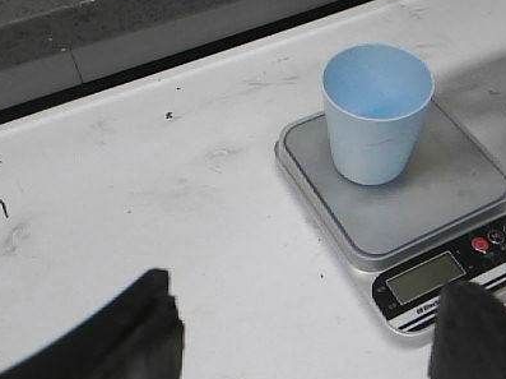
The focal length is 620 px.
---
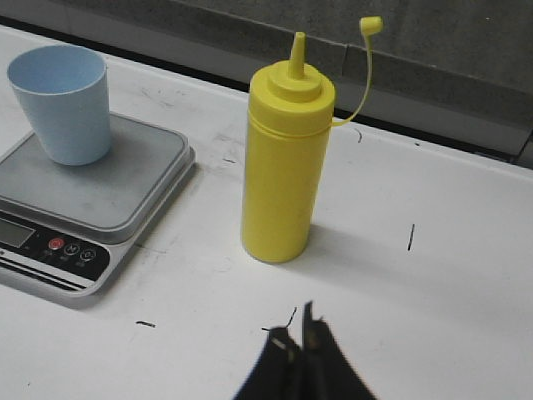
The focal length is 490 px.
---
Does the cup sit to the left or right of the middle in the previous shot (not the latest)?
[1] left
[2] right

2

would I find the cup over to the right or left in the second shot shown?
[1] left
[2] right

1

